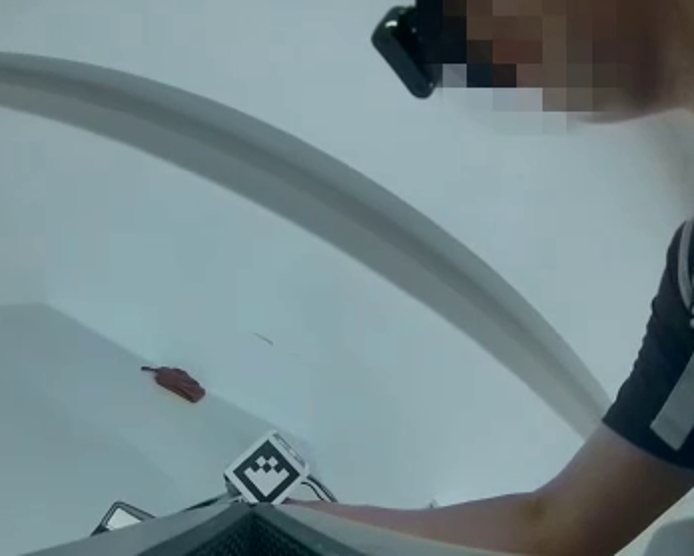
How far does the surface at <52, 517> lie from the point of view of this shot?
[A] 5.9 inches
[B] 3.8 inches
[A]
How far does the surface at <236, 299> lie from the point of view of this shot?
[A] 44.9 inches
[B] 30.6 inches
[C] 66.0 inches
[B]
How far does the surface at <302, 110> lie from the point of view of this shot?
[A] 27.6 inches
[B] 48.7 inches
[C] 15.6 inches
[A]
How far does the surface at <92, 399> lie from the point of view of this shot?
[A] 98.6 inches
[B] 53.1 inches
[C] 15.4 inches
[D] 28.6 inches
[C]
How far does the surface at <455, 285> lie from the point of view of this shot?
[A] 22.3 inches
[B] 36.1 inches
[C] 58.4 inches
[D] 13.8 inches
[B]
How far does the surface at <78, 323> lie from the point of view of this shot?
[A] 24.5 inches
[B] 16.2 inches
[A]
